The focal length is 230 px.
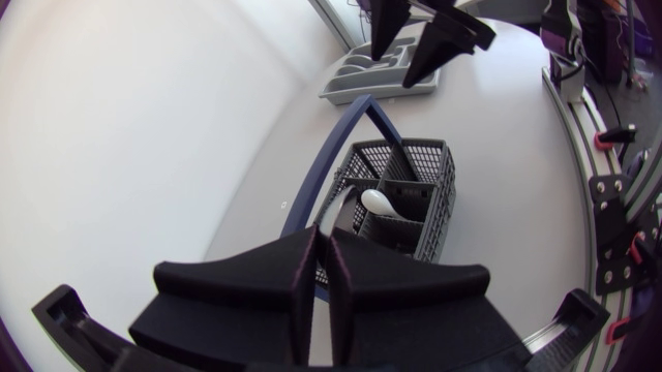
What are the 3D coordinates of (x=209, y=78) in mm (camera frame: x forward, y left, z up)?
(704, 386, 313)

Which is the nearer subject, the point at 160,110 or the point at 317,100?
the point at 160,110

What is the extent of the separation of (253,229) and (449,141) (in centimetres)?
50.2

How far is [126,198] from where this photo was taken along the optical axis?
48.5 cm

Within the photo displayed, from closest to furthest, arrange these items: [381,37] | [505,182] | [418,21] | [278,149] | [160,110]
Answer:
[381,37], [505,182], [160,110], [278,149], [418,21]

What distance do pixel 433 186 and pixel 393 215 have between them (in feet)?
0.19

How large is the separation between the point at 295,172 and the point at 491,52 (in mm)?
637

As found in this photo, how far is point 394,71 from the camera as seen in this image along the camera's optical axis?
1.874 feet

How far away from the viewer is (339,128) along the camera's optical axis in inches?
8.91

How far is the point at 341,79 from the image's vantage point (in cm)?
69.3

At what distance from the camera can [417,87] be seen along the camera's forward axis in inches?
19.11

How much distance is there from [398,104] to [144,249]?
2.635 feet

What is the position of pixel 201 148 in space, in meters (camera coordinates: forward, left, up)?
(0.682, 0.385, 0.065)

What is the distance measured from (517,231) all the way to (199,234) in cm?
78.9

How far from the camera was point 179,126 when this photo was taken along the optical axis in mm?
625

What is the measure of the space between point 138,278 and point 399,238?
698 mm

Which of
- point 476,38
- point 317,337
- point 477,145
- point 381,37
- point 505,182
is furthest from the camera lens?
point 477,145

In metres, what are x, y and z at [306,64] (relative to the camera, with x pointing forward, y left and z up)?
(1.084, 0.072, 0.516)

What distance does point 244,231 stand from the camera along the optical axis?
59.8 centimetres

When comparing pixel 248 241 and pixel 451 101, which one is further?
pixel 248 241

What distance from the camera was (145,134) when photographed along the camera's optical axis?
0.54 meters

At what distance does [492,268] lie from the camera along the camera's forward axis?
0.750 ft

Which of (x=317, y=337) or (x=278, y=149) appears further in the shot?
(x=278, y=149)
